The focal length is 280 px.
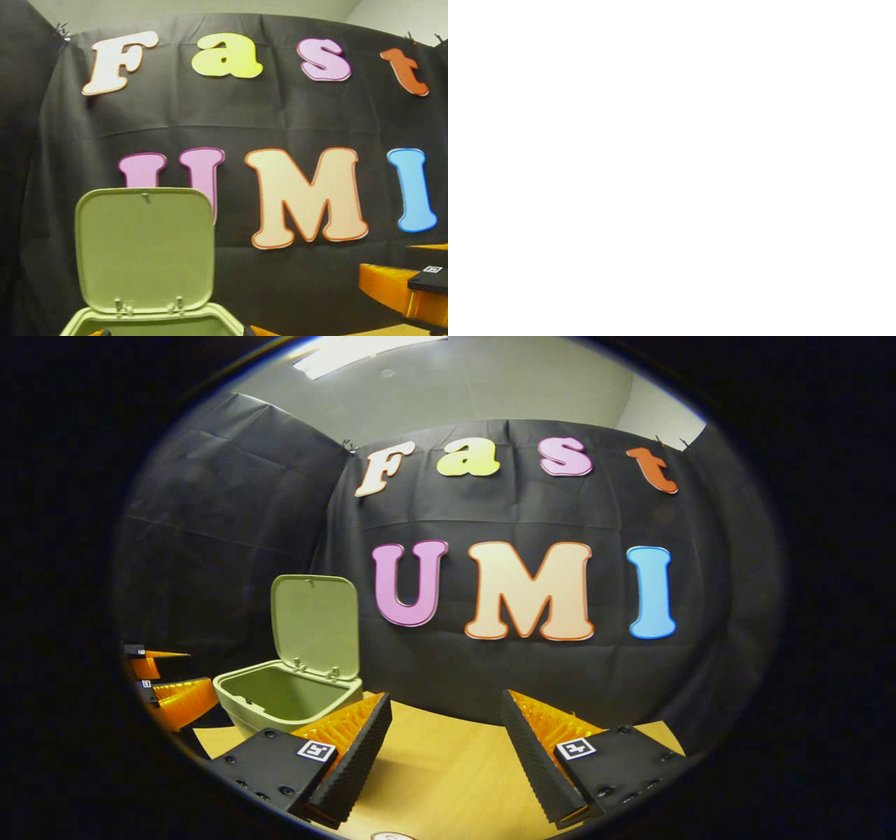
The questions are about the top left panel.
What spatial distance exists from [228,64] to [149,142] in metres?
0.411

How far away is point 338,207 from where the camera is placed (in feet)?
2.381

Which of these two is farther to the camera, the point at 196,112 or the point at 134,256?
the point at 196,112

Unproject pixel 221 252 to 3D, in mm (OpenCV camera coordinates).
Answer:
(-3, 264, 727)

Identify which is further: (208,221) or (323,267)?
(323,267)

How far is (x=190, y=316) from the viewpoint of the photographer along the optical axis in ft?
1.129

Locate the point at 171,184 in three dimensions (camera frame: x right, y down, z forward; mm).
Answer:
(-150, 54, 776)

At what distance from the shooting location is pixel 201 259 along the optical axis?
0.370 metres

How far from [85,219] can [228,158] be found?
509 mm

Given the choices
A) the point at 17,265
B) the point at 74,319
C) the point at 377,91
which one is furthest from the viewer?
the point at 377,91

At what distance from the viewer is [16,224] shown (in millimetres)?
670

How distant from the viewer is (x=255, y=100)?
0.833m

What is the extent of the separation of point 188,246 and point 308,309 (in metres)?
0.551

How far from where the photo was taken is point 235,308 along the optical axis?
0.696 m

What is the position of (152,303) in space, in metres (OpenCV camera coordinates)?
(-0.100, 0.225, 0.342)

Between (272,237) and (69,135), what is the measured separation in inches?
30.28

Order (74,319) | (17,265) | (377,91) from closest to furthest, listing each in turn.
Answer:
(74,319) < (17,265) < (377,91)

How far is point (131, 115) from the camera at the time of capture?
2.742 feet

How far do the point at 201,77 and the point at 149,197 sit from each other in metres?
0.641

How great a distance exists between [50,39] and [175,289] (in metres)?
1.126

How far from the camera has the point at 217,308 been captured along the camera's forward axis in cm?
35.1

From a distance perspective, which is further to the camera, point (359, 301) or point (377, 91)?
point (377, 91)

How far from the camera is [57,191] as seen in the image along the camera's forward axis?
80.1 cm
